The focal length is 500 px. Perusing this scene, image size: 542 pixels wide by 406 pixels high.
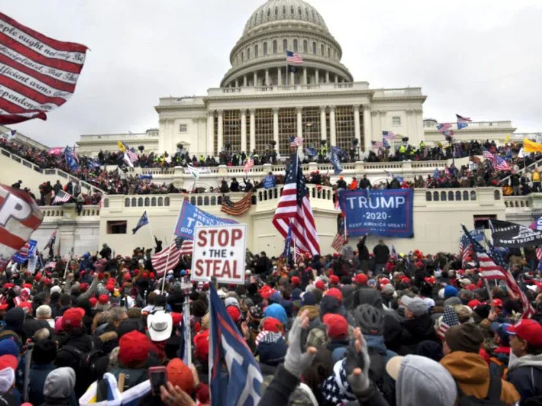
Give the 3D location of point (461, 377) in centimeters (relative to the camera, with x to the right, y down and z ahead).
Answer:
(130, 119, 343)

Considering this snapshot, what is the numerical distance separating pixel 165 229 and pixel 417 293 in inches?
800

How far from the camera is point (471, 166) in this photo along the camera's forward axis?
38.6 metres

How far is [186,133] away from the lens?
219 feet

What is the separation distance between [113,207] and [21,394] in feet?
77.4

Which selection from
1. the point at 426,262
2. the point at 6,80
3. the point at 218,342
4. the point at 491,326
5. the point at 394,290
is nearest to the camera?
the point at 218,342

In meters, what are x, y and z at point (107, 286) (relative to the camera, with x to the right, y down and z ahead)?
(-3.93, 2.00, 11.76)

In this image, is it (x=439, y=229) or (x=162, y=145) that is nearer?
(x=439, y=229)

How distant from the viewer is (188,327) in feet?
14.8

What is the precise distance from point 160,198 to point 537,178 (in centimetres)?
2289

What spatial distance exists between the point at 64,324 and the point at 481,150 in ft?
147

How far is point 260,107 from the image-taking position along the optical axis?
65.8 meters

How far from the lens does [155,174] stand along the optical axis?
137 feet

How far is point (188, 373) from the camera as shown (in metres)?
3.61

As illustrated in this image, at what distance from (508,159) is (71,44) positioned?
4194cm

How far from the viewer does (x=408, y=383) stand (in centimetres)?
282

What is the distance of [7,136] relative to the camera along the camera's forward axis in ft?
187

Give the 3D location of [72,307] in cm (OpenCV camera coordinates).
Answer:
(-339, 178, 835)

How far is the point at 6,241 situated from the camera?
4.46 meters

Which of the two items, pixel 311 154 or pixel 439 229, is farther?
pixel 311 154

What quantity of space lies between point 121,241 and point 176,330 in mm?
21796

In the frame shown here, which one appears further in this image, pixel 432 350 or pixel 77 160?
pixel 77 160

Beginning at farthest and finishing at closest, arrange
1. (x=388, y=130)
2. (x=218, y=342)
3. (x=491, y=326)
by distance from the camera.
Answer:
(x=388, y=130) > (x=491, y=326) > (x=218, y=342)
